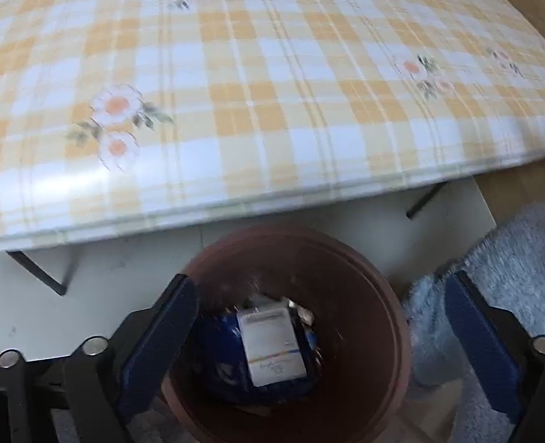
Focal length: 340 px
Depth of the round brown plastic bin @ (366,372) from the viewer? 39.1cm.
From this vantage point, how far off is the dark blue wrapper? 44.0cm.
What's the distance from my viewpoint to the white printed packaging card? 43.9cm.
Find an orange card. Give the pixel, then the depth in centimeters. This image doesn't seem to have an orange card in it.
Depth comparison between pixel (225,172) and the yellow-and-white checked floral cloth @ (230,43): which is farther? The yellow-and-white checked floral cloth @ (230,43).
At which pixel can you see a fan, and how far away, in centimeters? I don't see the fan anywhere in the frame.
